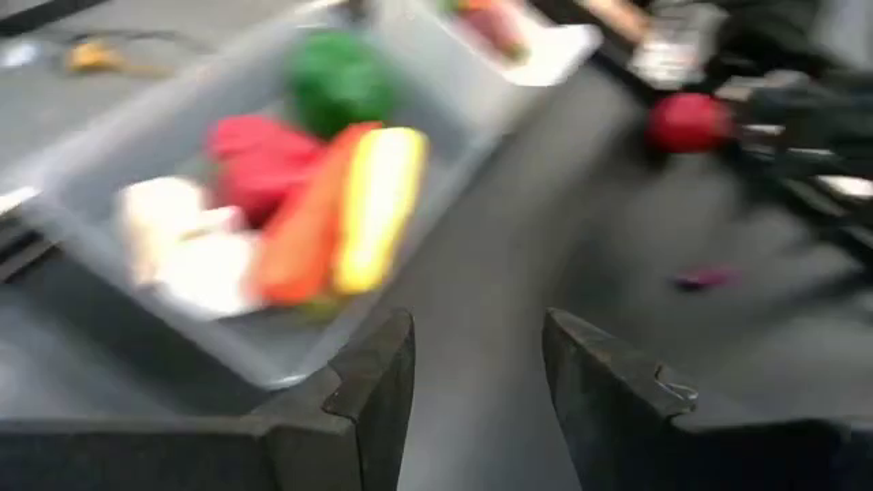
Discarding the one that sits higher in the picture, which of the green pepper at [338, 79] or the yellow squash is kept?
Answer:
the yellow squash
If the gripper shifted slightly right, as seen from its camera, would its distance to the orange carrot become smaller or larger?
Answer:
larger
